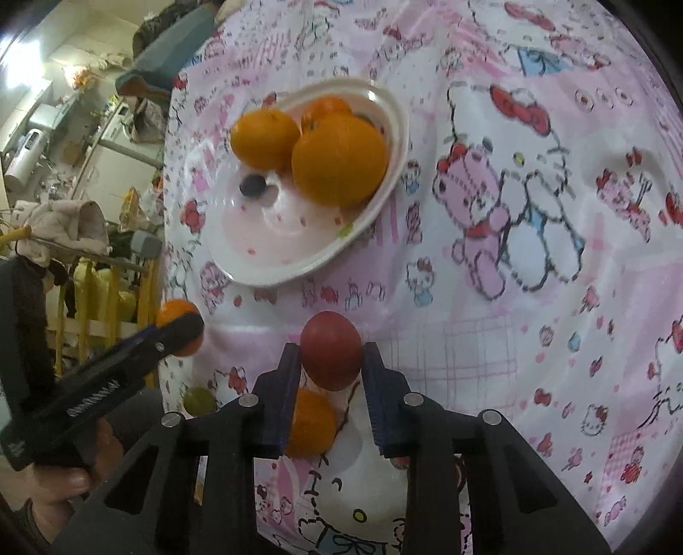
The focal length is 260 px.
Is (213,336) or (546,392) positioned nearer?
(546,392)

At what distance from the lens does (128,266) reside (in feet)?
3.574

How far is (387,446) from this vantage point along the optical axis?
6.2cm

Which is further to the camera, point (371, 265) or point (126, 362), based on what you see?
point (371, 265)

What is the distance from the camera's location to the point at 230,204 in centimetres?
23.6

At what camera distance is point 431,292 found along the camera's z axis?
13.3cm

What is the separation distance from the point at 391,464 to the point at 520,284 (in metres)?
0.111

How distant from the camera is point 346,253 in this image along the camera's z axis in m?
0.170

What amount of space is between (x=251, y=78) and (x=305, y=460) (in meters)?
0.455

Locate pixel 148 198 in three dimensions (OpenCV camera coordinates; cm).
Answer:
(-141.2, -60.0, 149.2)

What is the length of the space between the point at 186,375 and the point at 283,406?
0.207 m

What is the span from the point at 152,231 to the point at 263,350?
80.42 inches

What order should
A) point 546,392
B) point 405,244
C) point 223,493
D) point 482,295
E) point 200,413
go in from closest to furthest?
point 223,493, point 546,392, point 482,295, point 405,244, point 200,413

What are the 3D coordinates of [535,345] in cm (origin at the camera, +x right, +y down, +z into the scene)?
(9.3, 3.1, 9.7)

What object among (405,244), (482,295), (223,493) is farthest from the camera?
(405,244)

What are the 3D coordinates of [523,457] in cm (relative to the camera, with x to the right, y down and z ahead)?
(5.0, 4.8, 4.5)

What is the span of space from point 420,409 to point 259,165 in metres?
0.213

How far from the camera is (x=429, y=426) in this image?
6.3cm

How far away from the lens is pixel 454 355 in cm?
12.0

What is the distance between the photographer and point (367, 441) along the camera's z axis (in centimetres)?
12.8

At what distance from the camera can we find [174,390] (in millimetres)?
223

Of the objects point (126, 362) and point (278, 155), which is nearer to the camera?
point (126, 362)

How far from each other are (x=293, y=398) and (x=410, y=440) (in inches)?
1.63
